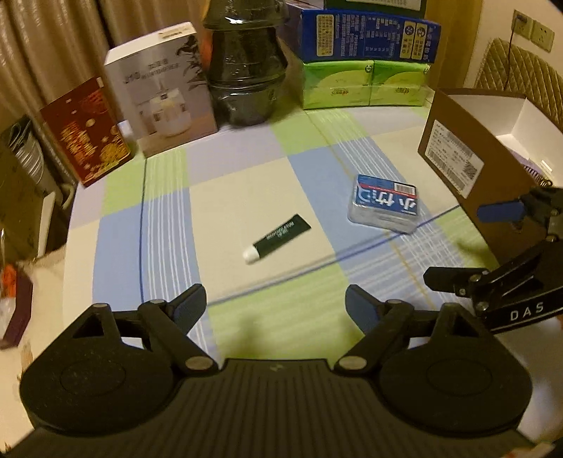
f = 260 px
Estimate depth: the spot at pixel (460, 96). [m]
0.283
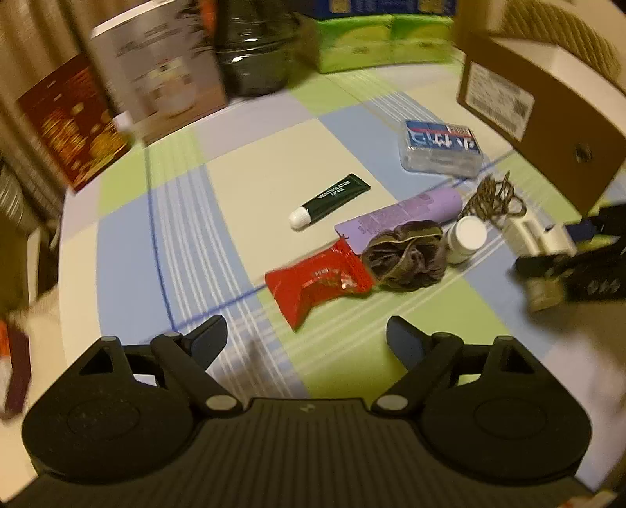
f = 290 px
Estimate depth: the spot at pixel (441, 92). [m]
0.354
